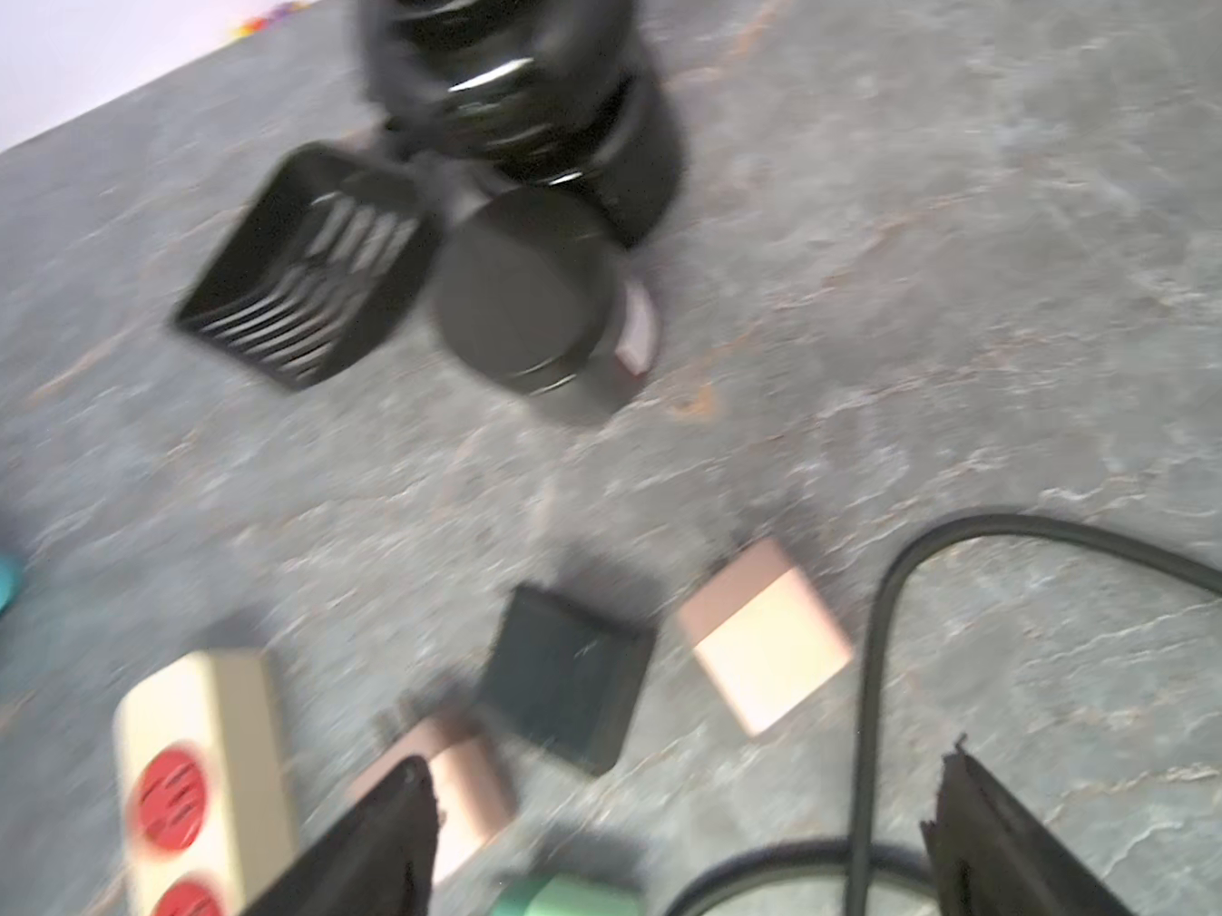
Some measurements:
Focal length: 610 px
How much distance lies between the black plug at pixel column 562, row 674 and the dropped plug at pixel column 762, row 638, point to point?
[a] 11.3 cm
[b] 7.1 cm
[b] 7.1 cm
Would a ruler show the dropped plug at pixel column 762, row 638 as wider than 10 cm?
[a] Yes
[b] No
[b] No
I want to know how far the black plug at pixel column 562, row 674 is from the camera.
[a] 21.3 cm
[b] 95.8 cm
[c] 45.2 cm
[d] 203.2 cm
[a] 21.3 cm
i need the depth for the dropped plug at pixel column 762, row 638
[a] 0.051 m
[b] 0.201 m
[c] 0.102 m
[b] 0.201 m
